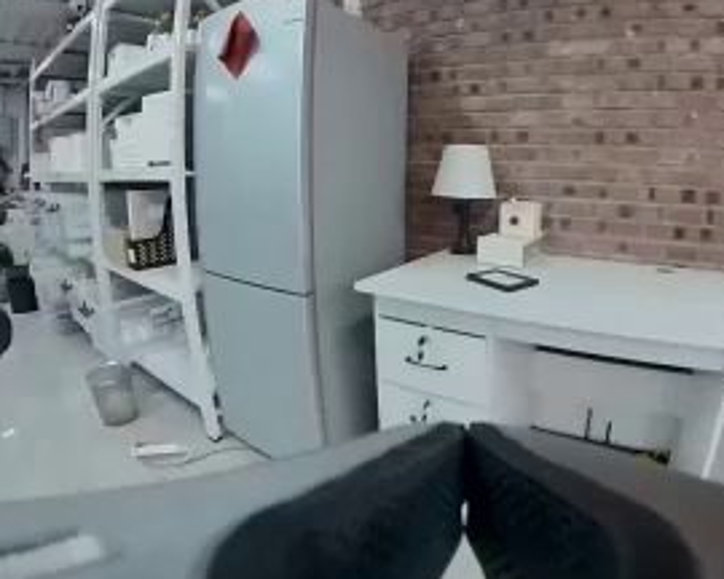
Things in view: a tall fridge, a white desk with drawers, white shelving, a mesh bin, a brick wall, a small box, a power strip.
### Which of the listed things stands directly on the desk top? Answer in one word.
Box

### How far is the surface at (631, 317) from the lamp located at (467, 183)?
66.3cm.

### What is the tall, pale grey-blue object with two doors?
It is a fridge-freezer.

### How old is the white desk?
Can't tell from the photo.

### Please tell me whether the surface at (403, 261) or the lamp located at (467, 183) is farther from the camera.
The surface at (403, 261).

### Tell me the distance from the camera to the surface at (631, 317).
69.6cm.

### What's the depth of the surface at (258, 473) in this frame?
8.3cm.

